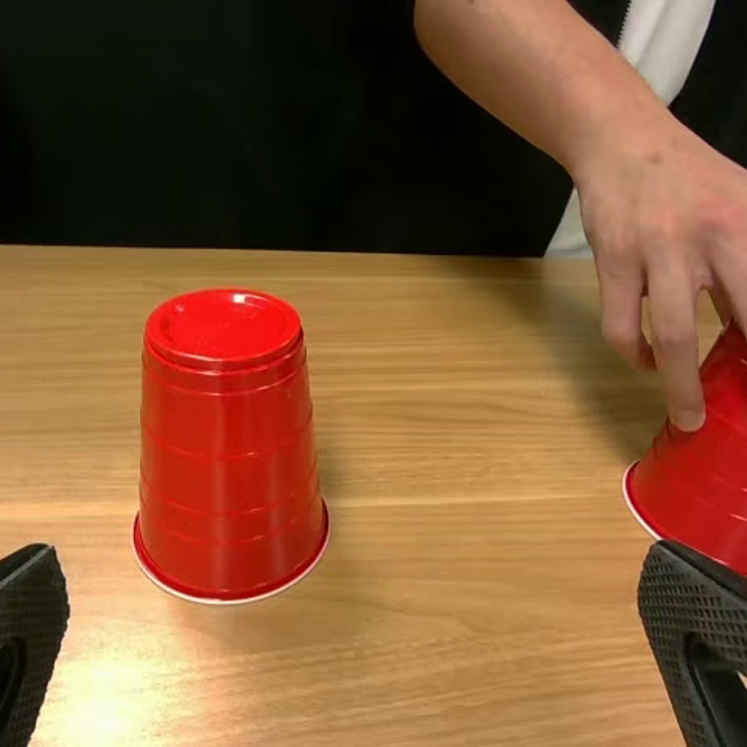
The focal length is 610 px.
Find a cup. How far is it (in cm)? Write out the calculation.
Pixel: (232, 520)
Edge pixels: (231, 290), (231, 603)
Apparent span = 603 − 290 = 313 px
Real span ≈ 13.5 cm
Depth = focal length × real span / apparent span = 610 × 13.5 / 313 = 26.3 cm
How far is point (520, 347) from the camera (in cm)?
47.6
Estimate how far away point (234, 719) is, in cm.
22.1
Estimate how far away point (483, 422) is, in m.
0.389
